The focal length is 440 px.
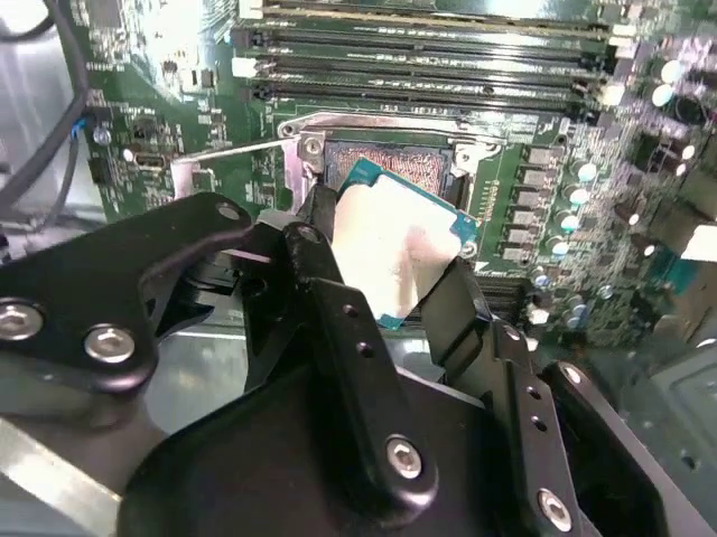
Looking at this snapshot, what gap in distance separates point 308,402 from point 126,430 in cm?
2.7

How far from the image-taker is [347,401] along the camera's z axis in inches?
2.63

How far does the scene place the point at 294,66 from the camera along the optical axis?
18.8cm

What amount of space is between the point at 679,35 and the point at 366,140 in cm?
13.5

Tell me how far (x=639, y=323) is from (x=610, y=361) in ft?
0.09

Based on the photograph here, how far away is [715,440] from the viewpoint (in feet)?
0.60

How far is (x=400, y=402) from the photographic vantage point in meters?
0.07

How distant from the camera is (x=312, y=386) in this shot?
76 mm

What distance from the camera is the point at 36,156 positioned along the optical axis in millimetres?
169

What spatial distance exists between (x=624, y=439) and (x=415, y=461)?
6.1 cm

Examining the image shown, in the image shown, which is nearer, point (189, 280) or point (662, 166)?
point (189, 280)

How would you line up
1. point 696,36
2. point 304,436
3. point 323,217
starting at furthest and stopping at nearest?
point 696,36 > point 323,217 > point 304,436

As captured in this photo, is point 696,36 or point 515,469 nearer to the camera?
point 515,469

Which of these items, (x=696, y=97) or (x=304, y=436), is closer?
(x=304, y=436)

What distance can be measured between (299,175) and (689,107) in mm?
173

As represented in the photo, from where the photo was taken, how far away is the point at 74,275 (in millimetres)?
68

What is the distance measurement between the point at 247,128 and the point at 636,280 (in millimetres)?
222

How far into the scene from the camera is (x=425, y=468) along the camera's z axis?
0.06 m

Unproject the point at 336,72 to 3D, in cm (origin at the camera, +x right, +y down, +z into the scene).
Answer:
(-0.9, -8.3, 18.9)

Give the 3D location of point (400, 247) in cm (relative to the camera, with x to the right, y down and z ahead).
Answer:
(1.4, -0.6, 14.3)

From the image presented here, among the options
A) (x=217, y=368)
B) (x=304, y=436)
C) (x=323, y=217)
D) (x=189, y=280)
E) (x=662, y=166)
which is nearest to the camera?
(x=304, y=436)

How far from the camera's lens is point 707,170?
200mm

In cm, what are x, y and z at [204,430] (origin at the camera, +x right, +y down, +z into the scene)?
(-2.1, 2.3, 6.1)
